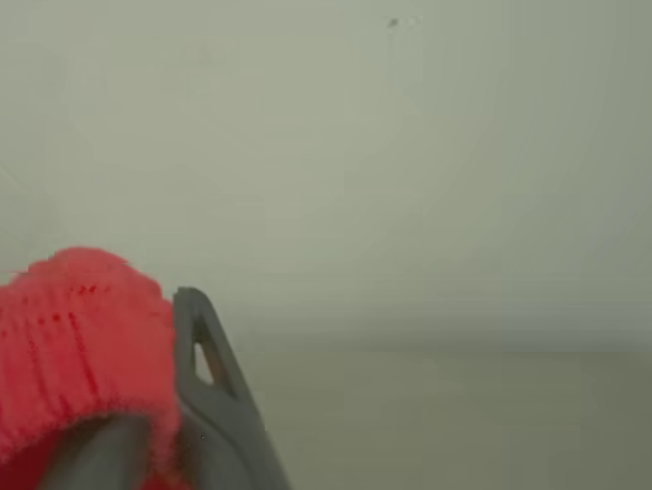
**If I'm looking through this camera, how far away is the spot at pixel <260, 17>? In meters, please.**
0.361 m.

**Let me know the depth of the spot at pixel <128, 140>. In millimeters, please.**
370 mm.

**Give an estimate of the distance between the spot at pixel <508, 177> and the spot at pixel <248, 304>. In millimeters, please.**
225 mm.

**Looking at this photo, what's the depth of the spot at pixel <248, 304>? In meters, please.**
0.490 m.

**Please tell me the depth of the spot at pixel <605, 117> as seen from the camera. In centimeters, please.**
50.9 cm.

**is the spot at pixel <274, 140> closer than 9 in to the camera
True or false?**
False.

